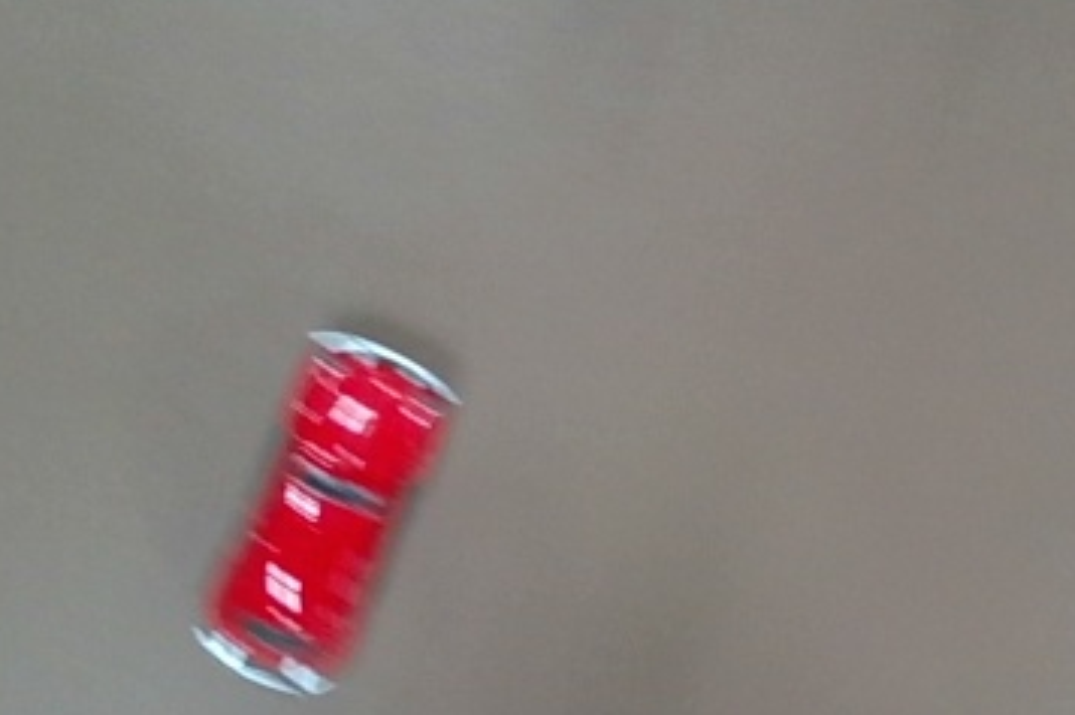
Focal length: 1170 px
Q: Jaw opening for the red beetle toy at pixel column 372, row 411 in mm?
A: 41
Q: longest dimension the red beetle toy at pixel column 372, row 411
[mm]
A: 120
